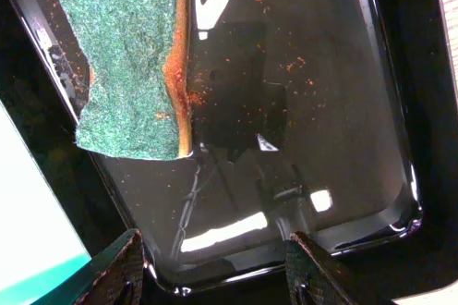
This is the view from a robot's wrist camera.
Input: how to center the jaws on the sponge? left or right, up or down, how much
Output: 4.0 cm to the left / 6.8 cm up.
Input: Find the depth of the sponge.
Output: Around 13.2 cm.
